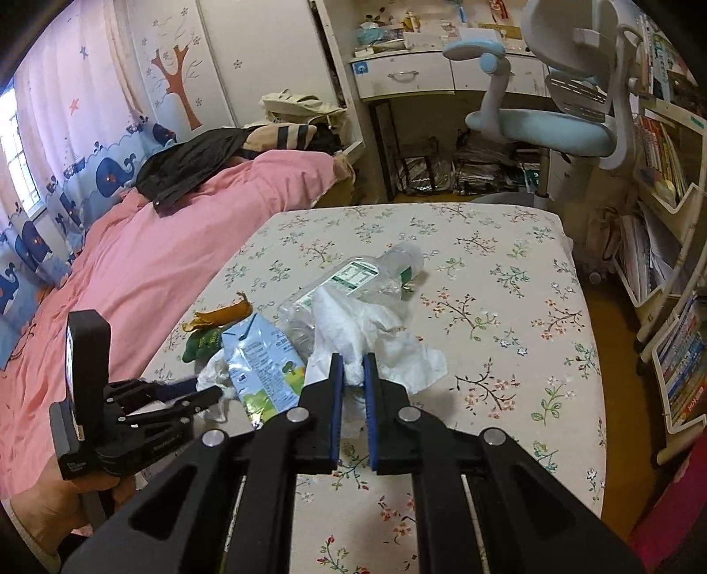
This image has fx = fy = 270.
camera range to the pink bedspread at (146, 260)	39.2 centimeters
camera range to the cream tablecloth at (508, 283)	25.9 centimeters
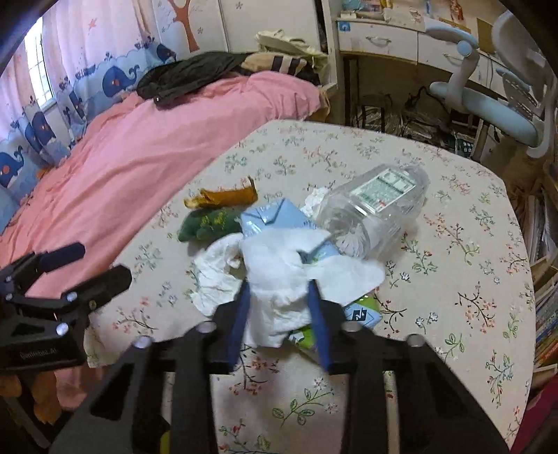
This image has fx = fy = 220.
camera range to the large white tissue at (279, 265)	13.0 centimeters
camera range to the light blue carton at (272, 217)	16.6 centimeters
